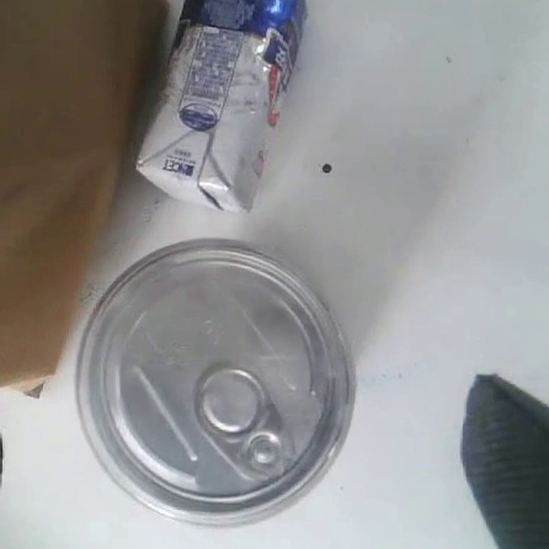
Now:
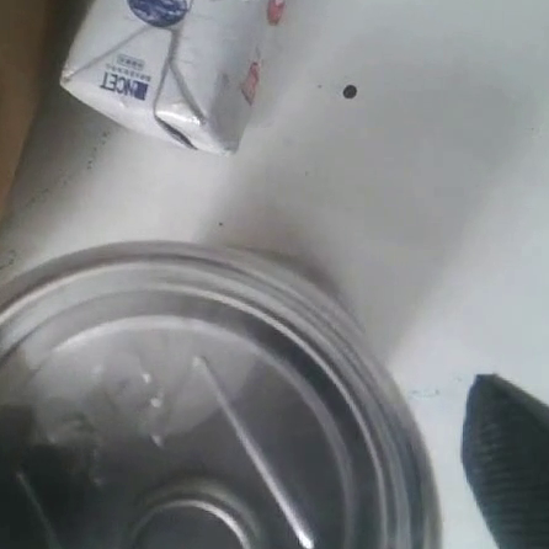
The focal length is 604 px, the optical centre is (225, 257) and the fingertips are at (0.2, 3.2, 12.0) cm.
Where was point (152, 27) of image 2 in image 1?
[195, 131]
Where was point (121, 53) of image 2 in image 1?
[176, 147]
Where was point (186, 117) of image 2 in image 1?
[219, 185]
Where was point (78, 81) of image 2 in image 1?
[148, 166]
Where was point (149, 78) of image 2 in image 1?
[194, 162]
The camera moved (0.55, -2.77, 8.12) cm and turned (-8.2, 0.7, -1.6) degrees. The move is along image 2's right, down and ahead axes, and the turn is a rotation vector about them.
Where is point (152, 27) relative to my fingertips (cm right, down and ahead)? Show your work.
Same point in image 1: (195, 131)
Lens distortion: small
Without the rotation = (195, 131) rotated by (8.2, -0.7, 1.6) degrees = (191, 36)
Disparity in x = 191 − 152 = 39 px
Pixels from centre = 191 − 225 = -34 px
Depth = (focal length × move right − pixels from centre × move ahead) ÷ disparity = (604 × 0.55 − (-34) × 8.12) ÷ 39 = (332.2 − (-276.08)) ÷ 39 = 608.28 ÷ 39 = 15.6 cm
Right of the camera = (x − centre x) × depth ÷ focal length = (152 − 225) × 15.6 ÷ 604 = -1.9 cm
Down from the camera = (y − centre y) × depth ÷ focal length = (27 − 257) × 15.6 ÷ 604 = -5.9 cm
From the fingertips = (right, down, depth) − fingertips = (-1.9, -5.9, 15.6) − (0.2, 3.2, 12.0) = (-2.1, -9.1, 3.6) cm
Between the fingers? no
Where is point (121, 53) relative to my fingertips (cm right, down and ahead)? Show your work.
Same point in image 1: (176, 147)
Lens distortion: small
Without the rotation = (176, 147) rotated by (8.2, -0.7, 1.6) degrees = (171, 53)
Disparity in x = 171 − 121 = 50 px
Pixels from centre = 171 − 225 = -54 px
Depth = (focal length × move right − pixels from centre × move ahead) ÷ disparity = (604 × 0.55 − (-54) × 8.12) ÷ 50 = (332.2 − (-438.48)) ÷ 50 = 770.68 ÷ 50 = 15.4 cm
Right of the camera = (x − centre x) × depth ÷ focal length = (121 − 225) × 15.4 ÷ 604 = -2.7 cm
Down from the camera = (y − centre y) × depth ÷ focal length = (53 − 257) × 15.4 ÷ 604 = -5.2 cm
From the fingertips = (right, down, depth) − fingertips = (-2.7, -5.2, 15.4) − (0.2, 3.2, 12.0) = (-2.9, -8.4, 3.4) cm
Between the fingers? no
